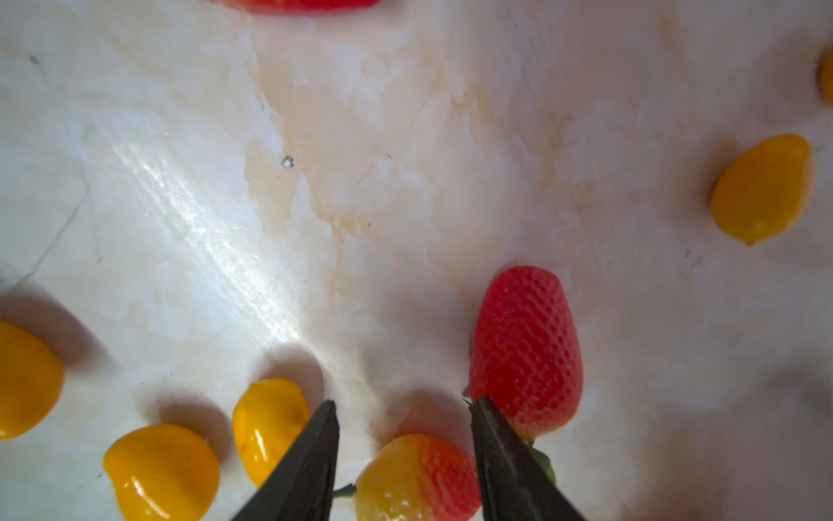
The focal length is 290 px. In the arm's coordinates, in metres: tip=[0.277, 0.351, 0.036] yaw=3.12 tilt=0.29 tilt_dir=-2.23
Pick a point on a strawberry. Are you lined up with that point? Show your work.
Strawberry: pixel (525, 371)
Spot straight below the gripper: (398, 372)
Offset right in the picture: about 0.038 m
Offset up in the picture: about 0.014 m
Picture right, in the arm's axes = (cos(yaw), sin(yaw)) = (cos(3.12), sin(3.12)) = (-1.000, 0.022)
Picture up, in the arm's axes = (-sin(yaw), cos(yaw)) = (-0.022, -1.000)
Move = offset right * picture right + offset up * picture up = 0.038 * (-1.000, 0.022) + 0.014 * (-0.022, -1.000) = (-0.038, -0.013) m
Goal = tip + move = (0.277, 0.351) + (-0.038, -0.013) = (0.239, 0.338) m
Distance to move = sqrt((-0.038)^2 + (-0.013)^2) = 0.040 m
Lined up (within 0.02 m)? 0.040 >= 0.02, so no
